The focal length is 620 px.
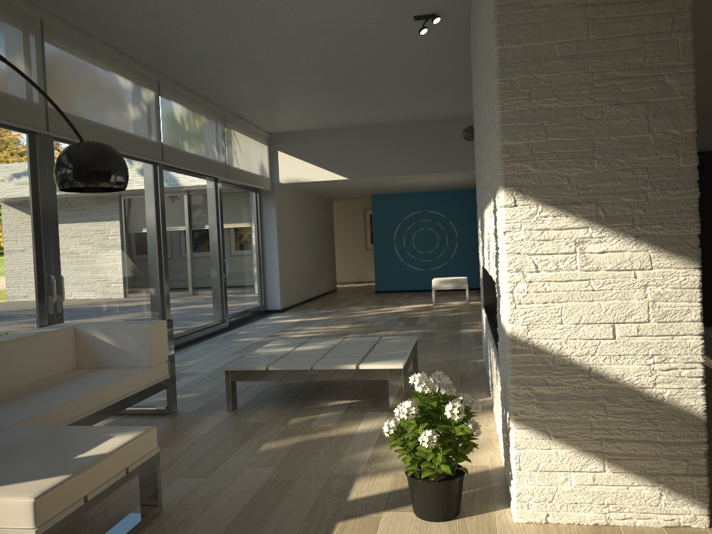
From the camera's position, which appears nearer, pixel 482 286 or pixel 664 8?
pixel 664 8

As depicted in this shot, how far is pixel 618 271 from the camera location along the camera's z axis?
7.50 feet

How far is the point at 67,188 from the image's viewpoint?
2.56m

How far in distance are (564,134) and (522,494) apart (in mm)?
1373

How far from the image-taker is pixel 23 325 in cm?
458

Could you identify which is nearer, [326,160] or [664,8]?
[664,8]

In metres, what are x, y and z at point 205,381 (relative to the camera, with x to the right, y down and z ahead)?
(-1.28, 1.04, 5.23)

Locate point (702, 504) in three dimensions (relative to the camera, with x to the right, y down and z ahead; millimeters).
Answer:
(1266, 896, 2252)

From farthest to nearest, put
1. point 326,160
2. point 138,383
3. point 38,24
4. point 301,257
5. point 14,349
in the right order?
point 301,257 → point 326,160 → point 38,24 → point 138,383 → point 14,349

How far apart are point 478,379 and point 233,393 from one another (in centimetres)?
188

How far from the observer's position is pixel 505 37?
2.32 meters

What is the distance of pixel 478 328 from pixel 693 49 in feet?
18.4

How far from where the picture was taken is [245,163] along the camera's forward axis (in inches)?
364

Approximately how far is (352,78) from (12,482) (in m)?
6.07

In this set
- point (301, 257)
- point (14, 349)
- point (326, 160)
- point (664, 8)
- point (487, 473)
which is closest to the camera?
point (664, 8)

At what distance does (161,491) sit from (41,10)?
398 centimetres

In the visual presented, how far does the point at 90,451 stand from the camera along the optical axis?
230cm

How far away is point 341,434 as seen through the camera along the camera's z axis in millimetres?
3587

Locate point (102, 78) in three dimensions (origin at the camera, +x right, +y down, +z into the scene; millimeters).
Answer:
(-2311, -1649, 5621)

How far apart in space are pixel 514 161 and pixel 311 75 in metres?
5.12

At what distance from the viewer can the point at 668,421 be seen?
226cm

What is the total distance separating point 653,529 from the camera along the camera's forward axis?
2.27m

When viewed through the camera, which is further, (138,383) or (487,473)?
(138,383)
